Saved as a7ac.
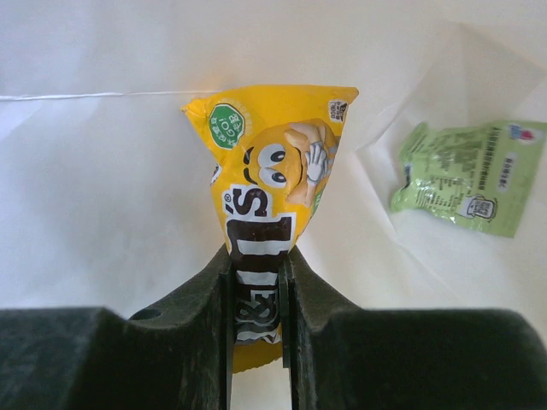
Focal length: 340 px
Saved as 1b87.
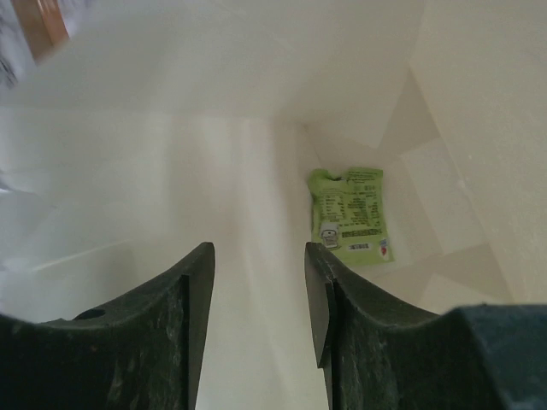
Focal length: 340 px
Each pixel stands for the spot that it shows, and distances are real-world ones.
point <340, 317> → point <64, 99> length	221mm
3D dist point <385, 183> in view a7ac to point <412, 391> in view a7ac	292mm
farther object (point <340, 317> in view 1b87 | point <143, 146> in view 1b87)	Point <143, 146> in view 1b87
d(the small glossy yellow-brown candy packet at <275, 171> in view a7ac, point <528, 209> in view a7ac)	286mm
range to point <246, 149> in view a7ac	112mm
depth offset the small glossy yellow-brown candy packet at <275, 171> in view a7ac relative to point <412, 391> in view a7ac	83mm
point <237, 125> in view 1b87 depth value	302mm
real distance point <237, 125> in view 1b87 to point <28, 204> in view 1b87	172mm
